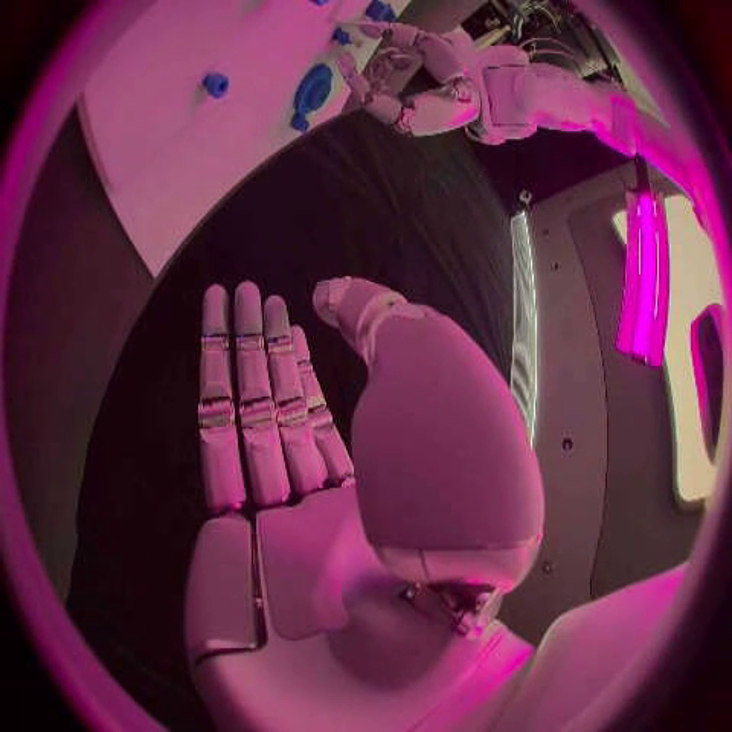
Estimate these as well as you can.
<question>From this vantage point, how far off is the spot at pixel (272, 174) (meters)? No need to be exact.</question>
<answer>0.22 m.</answer>
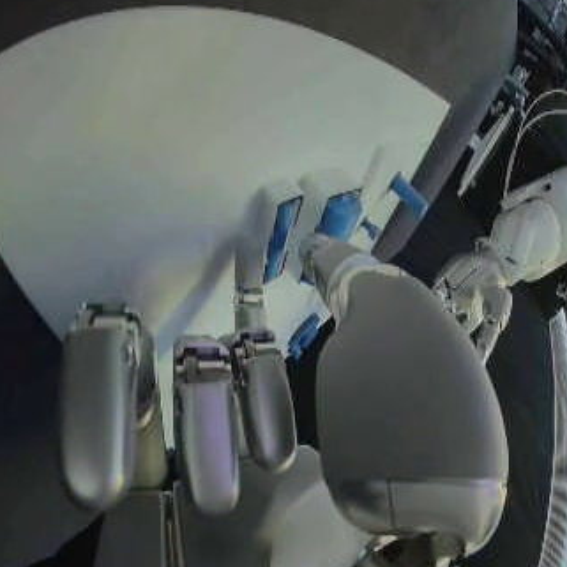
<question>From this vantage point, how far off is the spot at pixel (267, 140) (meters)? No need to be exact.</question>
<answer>0.11 m.</answer>
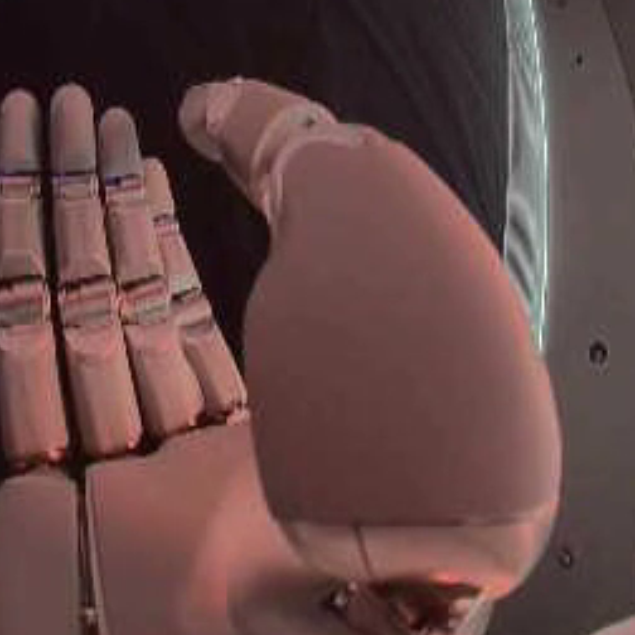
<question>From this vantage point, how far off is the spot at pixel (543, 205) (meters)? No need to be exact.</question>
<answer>1.61 m.</answer>
